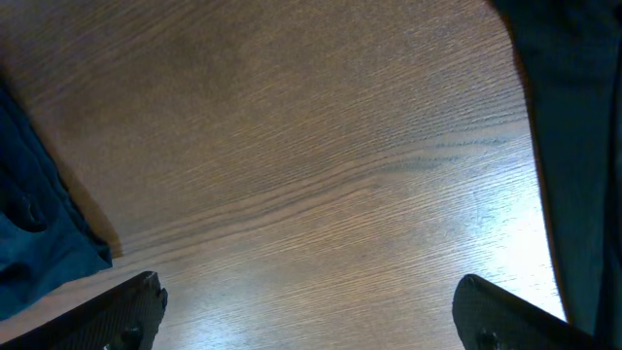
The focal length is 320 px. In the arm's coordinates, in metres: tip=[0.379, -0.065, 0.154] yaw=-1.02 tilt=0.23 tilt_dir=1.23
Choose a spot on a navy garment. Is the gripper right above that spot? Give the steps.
Navy garment: pixel (52, 252)
Going straight down, the gripper lands at: (339, 167)
Gap right in the picture ≈ -0.287 m
Gap up in the picture ≈ -0.100 m
Picture right, in the arm's axes = (cos(yaw), sin(yaw)) = (cos(-1.02), sin(-1.02)) = (0.523, -0.852)
Picture up, in the arm's axes = (-sin(yaw), cos(yaw)) = (0.852, 0.523)
Move = gap right · picture right + gap up · picture up = -0.287 · (0.523, -0.852) + (-0.100) · (0.852, 0.523) = (-0.235, 0.192) m
New position = tip + move = (0.379, -0.065) + (-0.235, 0.192) = (0.144, 0.127) m
Length of the move = √((-0.235)² + 0.192²) = 0.303 m
Lined up (within 0.02 m)? 0.303 ≥ 0.02, so no
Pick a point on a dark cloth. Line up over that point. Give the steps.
Dark cloth: pixel (567, 32)
Going straight down, the gripper lands at: (339, 167)
Gap right in the picture ≈ 0.141 m
Gap up in the picture ≈ 0.095 m
Picture right, in the arm's axes = (cos(yaw), sin(yaw)) = (cos(-1.02), sin(-1.02)) = (0.523, -0.852)
Picture up, in the arm's axes = (-sin(yaw), cos(yaw)) = (0.852, 0.523)
Move = gap right · picture right + gap up · picture up = 0.141 · (0.523, -0.852) + 0.095 · (0.852, 0.523) = (0.155, -0.070) m
New position = tip + move = (0.379, -0.065) + (0.155, -0.070) = (0.534, -0.135) m
Length of the move = √(0.155² + (-0.070)²) = 0.170 m
Already lined up (within 0.02 m)? 0.170 ≥ 0.02, so no
